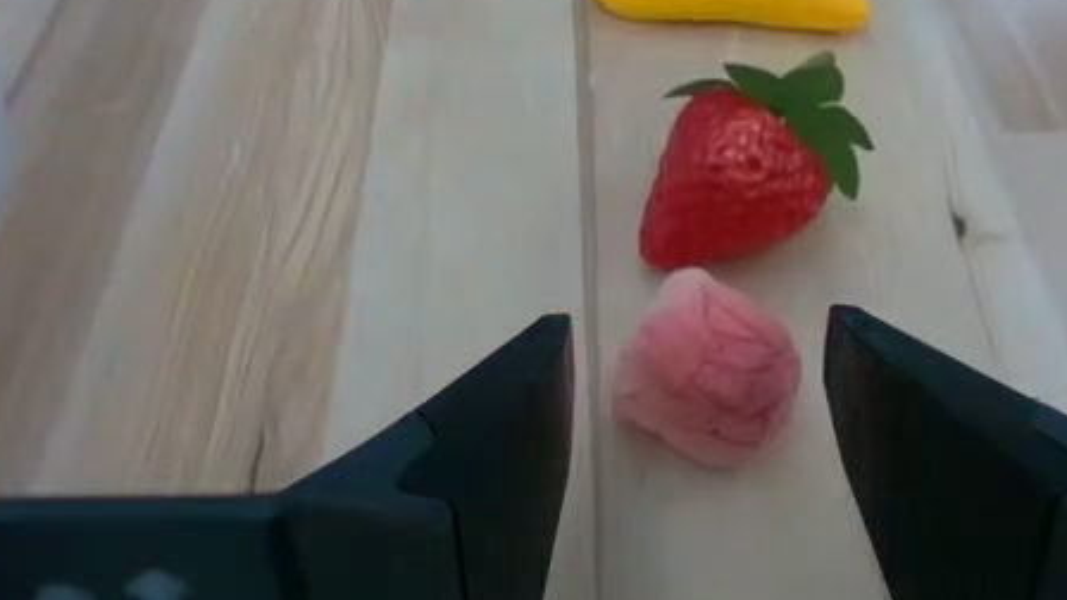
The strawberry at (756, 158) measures 3.8 cm across.
